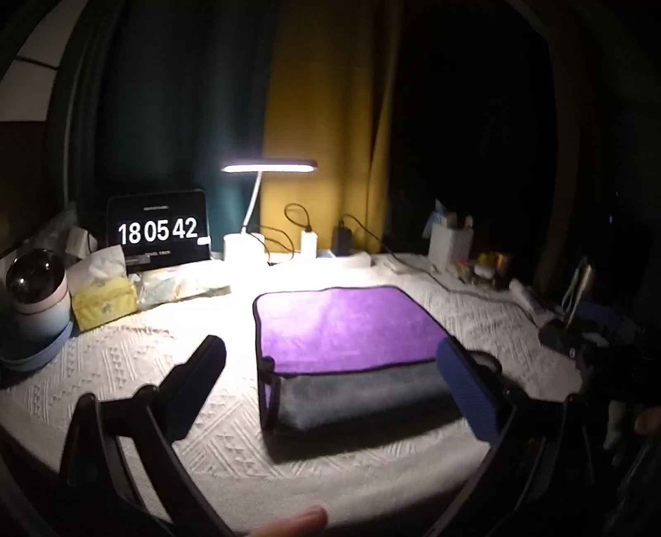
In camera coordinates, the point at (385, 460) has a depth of 0.180 m.
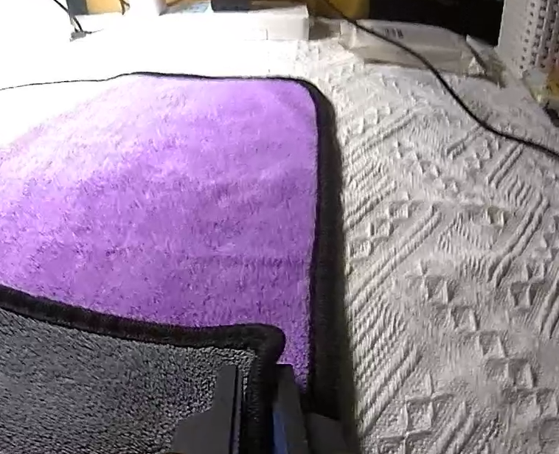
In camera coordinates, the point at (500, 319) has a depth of 0.169 m.
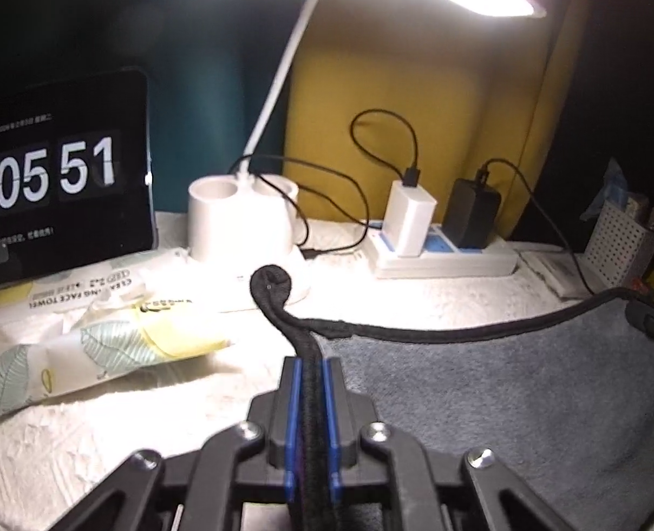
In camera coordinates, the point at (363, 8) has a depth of 0.228 m.
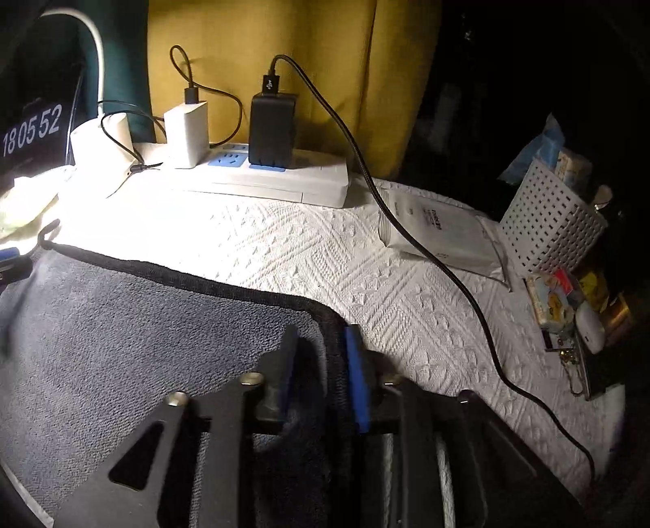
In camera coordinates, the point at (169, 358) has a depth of 0.104 m.
